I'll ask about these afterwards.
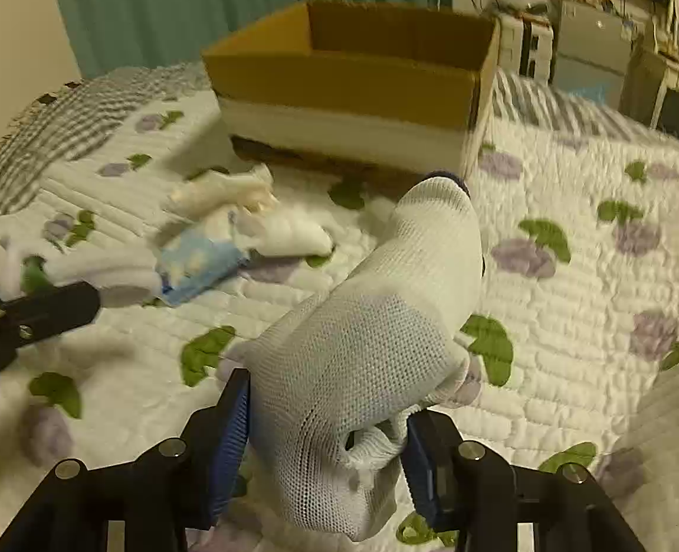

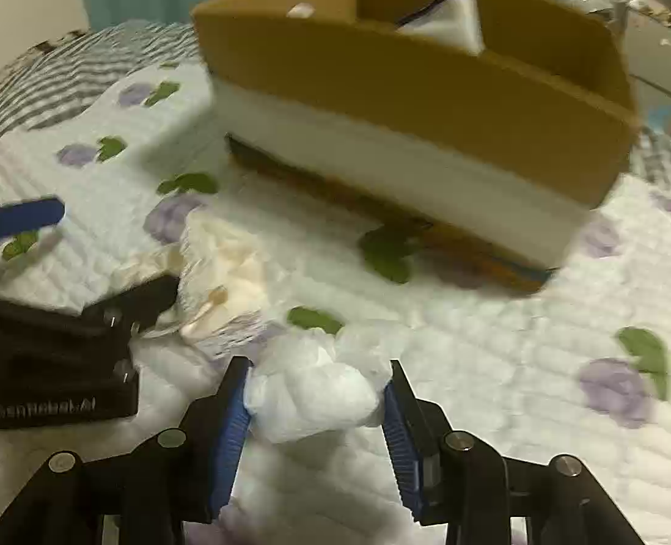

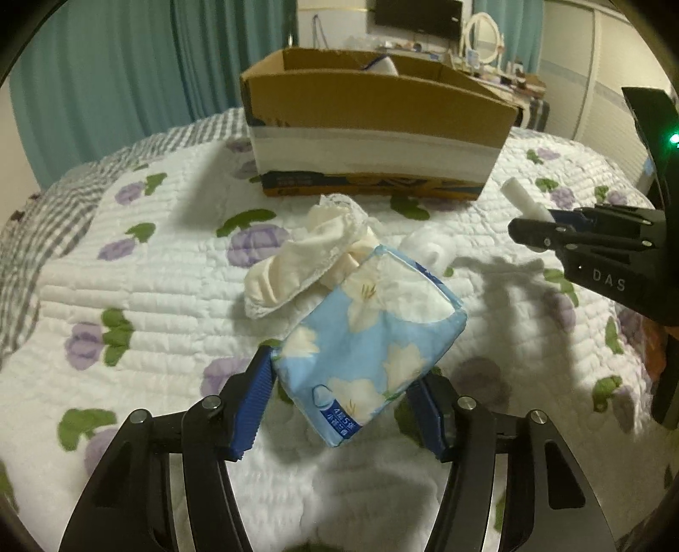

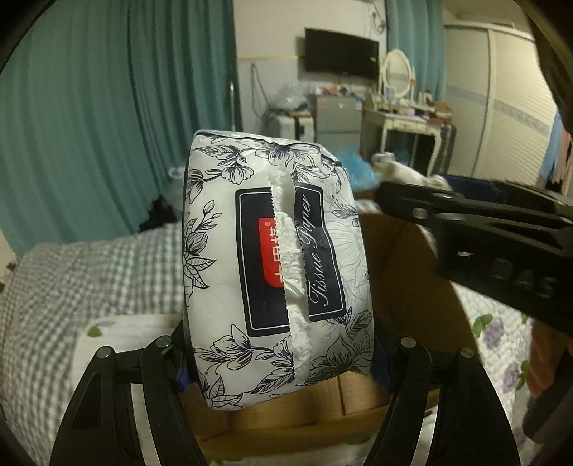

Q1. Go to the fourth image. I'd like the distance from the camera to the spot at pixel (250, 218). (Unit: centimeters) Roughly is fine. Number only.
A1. 7

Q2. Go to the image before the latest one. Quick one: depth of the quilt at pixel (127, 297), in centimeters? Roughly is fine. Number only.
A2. 15

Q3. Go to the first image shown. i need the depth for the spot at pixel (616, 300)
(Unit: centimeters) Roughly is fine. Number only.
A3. 20

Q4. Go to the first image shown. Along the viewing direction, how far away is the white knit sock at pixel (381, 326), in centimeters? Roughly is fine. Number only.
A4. 9

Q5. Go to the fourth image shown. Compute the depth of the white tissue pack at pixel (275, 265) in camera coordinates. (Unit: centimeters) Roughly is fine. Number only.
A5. 7

